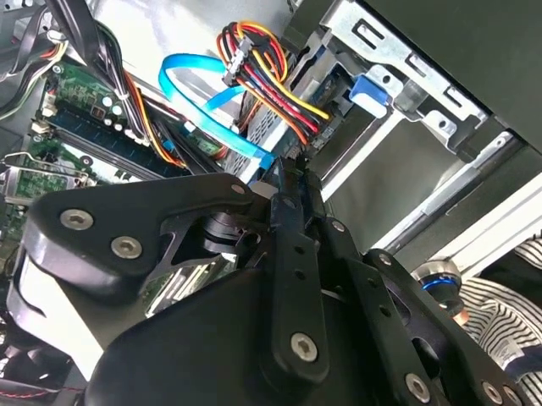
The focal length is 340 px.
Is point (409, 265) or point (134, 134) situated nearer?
point (409, 265)

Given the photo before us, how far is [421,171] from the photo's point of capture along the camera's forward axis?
20.6 centimetres

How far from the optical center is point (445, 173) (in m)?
0.18

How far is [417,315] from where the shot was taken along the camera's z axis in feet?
0.33

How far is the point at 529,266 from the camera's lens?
662mm

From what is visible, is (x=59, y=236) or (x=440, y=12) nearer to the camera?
(x=59, y=236)

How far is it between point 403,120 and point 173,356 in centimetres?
23.9

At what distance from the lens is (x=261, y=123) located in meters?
0.21

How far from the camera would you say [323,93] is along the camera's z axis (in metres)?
0.16

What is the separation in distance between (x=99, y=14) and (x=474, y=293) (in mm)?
793

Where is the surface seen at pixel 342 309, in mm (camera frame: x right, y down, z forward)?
(19, 28, 89)

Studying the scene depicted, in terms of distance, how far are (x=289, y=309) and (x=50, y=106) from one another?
0.29 meters

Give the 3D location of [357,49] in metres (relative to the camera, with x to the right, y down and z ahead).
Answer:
(0.032, -0.056, 0.122)

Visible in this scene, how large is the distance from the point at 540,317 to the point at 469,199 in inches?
25.22

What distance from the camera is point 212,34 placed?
0.889 ft

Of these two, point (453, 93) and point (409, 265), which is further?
point (409, 265)

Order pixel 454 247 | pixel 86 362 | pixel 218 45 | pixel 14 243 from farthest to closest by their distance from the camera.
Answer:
pixel 454 247, pixel 14 243, pixel 218 45, pixel 86 362

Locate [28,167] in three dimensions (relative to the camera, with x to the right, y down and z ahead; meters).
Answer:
(-0.214, -0.030, 0.294)

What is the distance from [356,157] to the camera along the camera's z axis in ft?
0.55

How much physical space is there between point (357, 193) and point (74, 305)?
0.23 metres

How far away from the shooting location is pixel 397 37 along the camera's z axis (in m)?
0.12

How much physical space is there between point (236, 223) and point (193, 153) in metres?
0.16

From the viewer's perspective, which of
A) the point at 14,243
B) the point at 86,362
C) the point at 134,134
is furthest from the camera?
the point at 14,243
